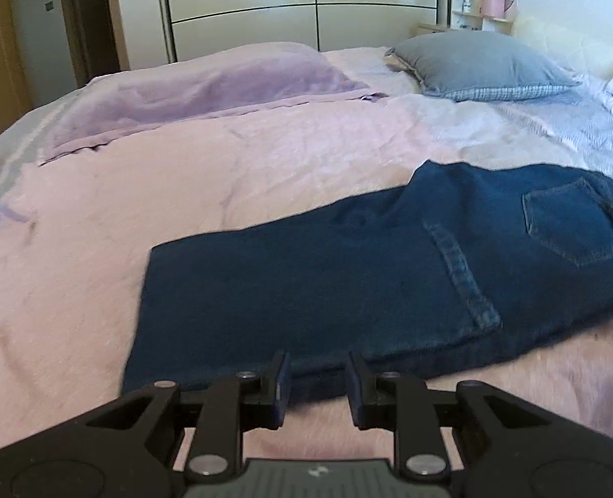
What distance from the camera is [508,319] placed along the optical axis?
0.744 feet

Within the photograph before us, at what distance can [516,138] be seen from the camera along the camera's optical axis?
545 millimetres

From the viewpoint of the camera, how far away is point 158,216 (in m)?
0.406

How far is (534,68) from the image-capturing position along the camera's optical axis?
2.220 feet

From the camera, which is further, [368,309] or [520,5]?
[520,5]

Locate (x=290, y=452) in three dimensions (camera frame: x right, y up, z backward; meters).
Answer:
(-0.010, -0.106, -0.173)

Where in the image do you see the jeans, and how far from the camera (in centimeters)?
(375, 270), 26.7 centimeters

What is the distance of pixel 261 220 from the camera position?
15.00 inches

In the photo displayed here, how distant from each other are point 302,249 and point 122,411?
225 millimetres

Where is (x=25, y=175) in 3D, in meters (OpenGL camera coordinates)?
(-0.555, 0.156, -0.561)

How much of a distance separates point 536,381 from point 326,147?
428mm

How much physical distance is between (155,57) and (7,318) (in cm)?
183.3

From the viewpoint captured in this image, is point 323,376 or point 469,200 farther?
point 469,200

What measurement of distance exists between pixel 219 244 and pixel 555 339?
273mm

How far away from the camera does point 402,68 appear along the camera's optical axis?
3.013ft

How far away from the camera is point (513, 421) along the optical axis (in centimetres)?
7.0

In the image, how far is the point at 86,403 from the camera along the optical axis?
188 mm

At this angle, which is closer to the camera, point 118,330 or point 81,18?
point 118,330

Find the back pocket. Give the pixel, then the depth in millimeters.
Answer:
(574, 220), 289 millimeters

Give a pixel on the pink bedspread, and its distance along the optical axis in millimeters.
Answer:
(176, 185), 471 millimeters
